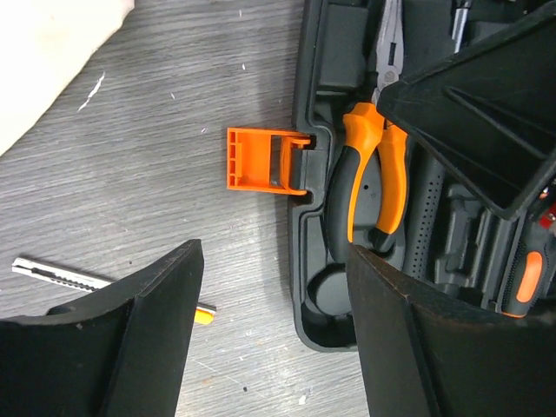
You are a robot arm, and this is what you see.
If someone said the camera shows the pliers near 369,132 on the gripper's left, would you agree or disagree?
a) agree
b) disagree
b)
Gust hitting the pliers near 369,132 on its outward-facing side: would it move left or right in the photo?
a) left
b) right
a)
